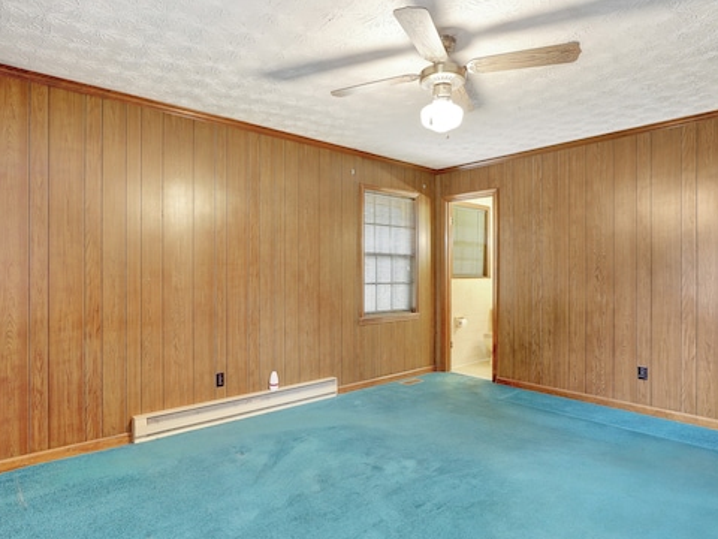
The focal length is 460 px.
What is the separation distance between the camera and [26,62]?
2750 millimetres

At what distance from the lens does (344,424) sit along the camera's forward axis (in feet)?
12.6

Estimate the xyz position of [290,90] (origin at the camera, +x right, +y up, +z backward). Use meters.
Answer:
(-0.50, 1.28, -3.29)

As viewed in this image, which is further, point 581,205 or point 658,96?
point 581,205

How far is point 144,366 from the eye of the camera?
3455 millimetres

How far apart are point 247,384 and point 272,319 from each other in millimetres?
624

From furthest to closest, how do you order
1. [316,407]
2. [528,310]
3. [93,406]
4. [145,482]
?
[528,310], [316,407], [93,406], [145,482]

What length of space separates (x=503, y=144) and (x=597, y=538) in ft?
11.8

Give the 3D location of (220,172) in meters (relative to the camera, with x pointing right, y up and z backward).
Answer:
(-1.20, 0.83, -3.91)

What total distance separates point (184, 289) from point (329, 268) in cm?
158

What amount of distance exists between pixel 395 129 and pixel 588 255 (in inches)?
89.7

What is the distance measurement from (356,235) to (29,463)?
3.44 metres

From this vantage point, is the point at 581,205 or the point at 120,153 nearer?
the point at 120,153

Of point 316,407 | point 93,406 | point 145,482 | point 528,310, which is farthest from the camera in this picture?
point 528,310

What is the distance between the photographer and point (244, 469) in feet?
9.60

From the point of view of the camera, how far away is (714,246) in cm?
396

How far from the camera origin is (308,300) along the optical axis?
15.0 ft

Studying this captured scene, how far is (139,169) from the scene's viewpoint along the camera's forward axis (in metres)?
3.44

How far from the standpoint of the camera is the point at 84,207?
10.4 feet

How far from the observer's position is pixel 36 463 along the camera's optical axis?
2924mm

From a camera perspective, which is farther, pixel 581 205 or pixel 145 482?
pixel 581 205

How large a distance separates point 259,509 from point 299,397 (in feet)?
6.40

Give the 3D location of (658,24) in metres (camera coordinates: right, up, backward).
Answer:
(1.56, 1.28, -2.51)
